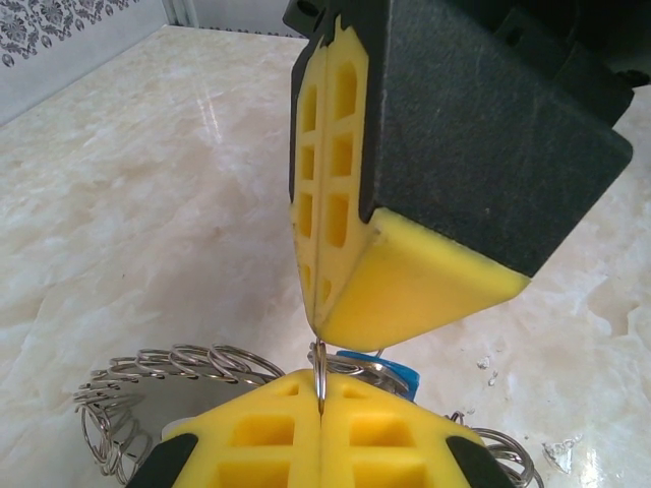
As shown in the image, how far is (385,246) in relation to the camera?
2.46 inches

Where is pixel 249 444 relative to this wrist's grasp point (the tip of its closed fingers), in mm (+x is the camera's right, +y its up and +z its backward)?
(-13, -2, 21)

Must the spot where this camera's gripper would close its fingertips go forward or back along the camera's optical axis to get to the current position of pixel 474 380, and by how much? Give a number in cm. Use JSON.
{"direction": "forward", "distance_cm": 13.8}

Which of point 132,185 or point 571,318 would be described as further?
point 132,185

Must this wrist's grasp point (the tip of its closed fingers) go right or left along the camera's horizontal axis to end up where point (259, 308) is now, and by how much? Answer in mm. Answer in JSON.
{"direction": "left", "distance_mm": 41}

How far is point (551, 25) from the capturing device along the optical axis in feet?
0.244

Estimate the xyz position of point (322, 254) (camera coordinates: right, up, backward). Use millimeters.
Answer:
(1, -1, -82)

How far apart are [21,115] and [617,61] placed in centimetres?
59.7

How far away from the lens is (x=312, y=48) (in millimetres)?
90

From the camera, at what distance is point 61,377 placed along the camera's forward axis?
250mm

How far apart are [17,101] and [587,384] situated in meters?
0.665

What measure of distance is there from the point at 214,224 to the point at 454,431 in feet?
0.964

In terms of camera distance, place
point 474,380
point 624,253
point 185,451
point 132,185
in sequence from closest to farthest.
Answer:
point 185,451 → point 474,380 → point 624,253 → point 132,185

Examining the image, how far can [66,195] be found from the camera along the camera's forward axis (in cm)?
37.2

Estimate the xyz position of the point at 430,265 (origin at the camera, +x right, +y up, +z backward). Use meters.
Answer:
(0.018, -0.003, -0.066)

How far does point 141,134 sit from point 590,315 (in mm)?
442

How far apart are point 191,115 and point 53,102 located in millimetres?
198

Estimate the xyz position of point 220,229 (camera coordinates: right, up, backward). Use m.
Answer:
(-0.081, 0.015, -0.330)

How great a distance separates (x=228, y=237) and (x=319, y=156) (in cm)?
25.0

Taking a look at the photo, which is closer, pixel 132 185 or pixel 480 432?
pixel 480 432

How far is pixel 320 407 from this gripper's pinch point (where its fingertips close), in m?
0.019

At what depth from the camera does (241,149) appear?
403 mm

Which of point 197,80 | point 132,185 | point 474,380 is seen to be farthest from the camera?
point 197,80

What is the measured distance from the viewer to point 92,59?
58.8 cm

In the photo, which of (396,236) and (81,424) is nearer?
(396,236)

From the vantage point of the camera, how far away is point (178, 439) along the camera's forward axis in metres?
0.063

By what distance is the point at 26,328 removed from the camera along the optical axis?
0.276m
